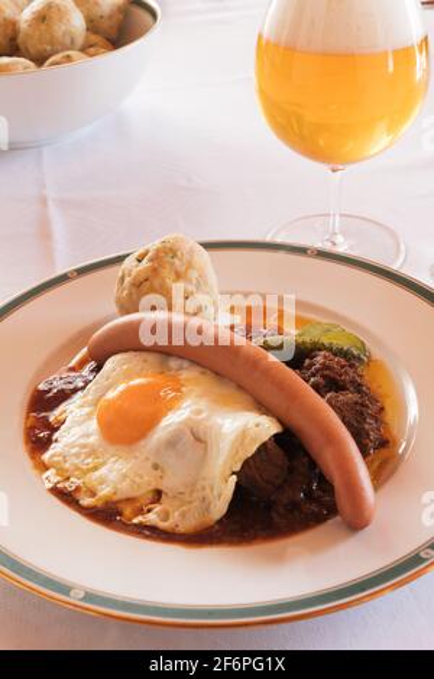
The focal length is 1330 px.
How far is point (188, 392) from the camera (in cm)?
61.3
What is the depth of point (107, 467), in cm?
60.7
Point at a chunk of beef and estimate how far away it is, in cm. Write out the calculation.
Location: (332, 374)
Edges: (301, 366), (366, 385)
Apparent span = sqrt((366 - 301)**2 + (385 - 366)**2) = 68 px
True span ~ 3.3 cm
Depth = focal length * true span / apparent span = 1330 * 3.3 / 68 = 64.5 cm
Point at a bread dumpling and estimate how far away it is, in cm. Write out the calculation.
Location: (168, 273)
Edges: (119, 276), (216, 278)
Apparent span = sqrt((216 - 119)**2 + (278 - 276)**2) = 97 px
True span ~ 5.0 cm
Depth = focal length * true span / apparent span = 1330 * 5.0 / 97 = 68.6 cm
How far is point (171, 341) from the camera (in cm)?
63.0
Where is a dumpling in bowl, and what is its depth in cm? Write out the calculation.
Location: (65, 58)
Edges: (44, 64), (87, 55)
Apparent span = sqrt((87 - 44)**2 + (64 - 55)**2) = 44 px
True span ~ 2.8 cm
Depth = focal length * true span / apparent span = 1330 * 2.8 / 44 = 84.6 cm
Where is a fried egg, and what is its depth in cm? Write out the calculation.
Location: (156, 442)
Edges: (47, 451), (281, 428)
Apparent span = sqrt((281 - 47)**2 + (451 - 428)**2) = 235 px
True span ~ 10.6 cm
Depth = focal length * true span / apparent span = 1330 * 10.6 / 235 = 60.0 cm
